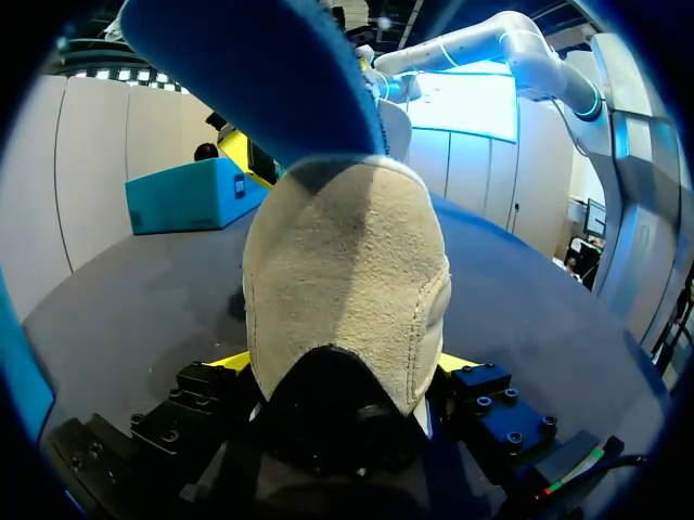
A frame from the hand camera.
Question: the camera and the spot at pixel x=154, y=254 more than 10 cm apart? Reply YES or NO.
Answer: YES.

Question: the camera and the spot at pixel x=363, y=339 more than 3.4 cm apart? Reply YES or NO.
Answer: YES.

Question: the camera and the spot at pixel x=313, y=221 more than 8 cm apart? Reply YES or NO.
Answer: NO.

